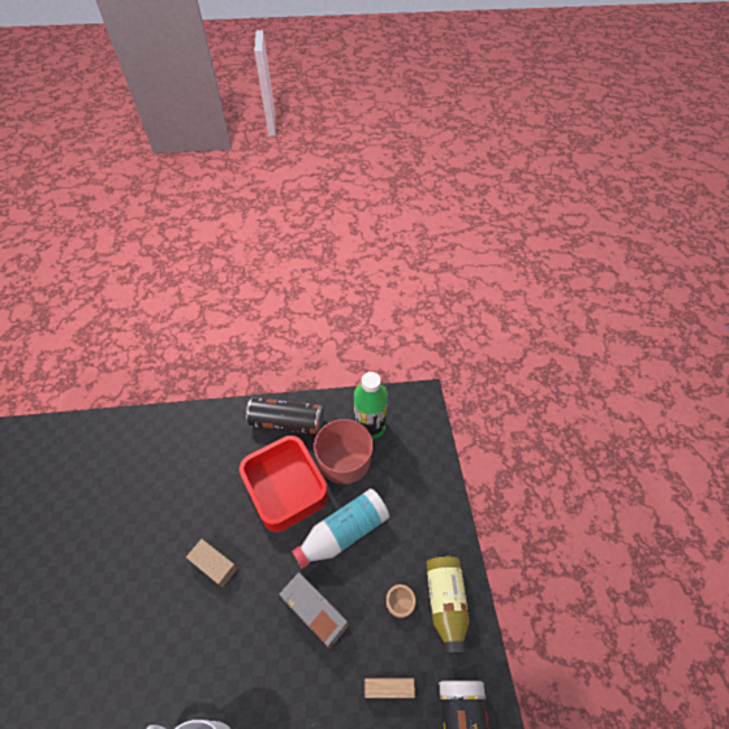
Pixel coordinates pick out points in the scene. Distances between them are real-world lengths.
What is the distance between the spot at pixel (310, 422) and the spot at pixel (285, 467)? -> about 90 millimeters
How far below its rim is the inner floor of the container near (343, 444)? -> about 52 millimeters
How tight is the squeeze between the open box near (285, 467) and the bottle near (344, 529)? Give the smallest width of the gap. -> about 29 millimeters
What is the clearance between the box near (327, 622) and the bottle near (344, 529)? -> about 9 millimeters
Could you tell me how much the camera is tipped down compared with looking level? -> about 54°
